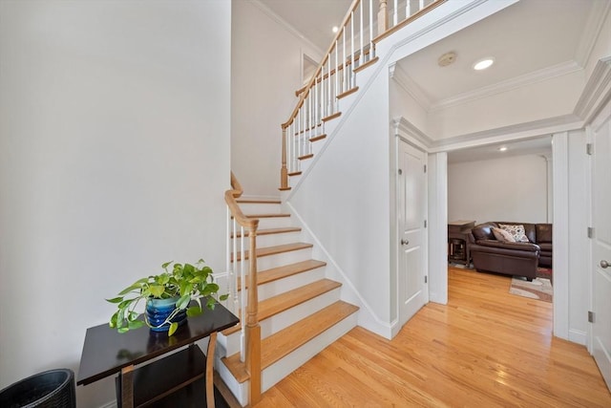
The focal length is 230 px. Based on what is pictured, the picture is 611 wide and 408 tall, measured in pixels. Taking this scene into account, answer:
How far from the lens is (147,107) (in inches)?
56.9

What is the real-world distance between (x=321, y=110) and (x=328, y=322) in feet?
7.93

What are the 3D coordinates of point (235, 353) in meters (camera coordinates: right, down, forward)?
(-0.49, 1.04, 1.57)

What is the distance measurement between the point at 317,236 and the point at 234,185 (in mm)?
1186

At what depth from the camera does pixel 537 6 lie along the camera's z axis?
1.43 m

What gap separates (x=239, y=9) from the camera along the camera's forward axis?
3373 millimetres

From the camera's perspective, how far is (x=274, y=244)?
2.59m

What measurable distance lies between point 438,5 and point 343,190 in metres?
1.64

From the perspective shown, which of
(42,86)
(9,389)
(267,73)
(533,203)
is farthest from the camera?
(533,203)

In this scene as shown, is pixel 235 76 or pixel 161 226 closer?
pixel 161 226

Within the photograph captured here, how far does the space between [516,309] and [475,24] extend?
298cm

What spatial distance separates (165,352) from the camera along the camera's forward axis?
988 mm

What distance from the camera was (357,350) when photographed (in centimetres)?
189

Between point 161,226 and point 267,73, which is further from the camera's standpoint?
point 267,73

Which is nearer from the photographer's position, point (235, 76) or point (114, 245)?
point (114, 245)

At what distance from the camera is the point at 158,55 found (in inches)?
58.9

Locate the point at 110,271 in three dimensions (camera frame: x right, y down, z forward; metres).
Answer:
(-1.13, 0.39, 1.30)

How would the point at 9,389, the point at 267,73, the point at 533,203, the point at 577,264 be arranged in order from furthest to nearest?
the point at 533,203, the point at 267,73, the point at 577,264, the point at 9,389

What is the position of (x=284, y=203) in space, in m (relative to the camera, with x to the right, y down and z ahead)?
(-0.30, -0.01, 3.18)

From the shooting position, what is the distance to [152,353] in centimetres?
95

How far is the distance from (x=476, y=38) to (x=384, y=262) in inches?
74.5

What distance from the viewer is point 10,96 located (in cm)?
107

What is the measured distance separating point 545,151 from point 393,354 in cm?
589
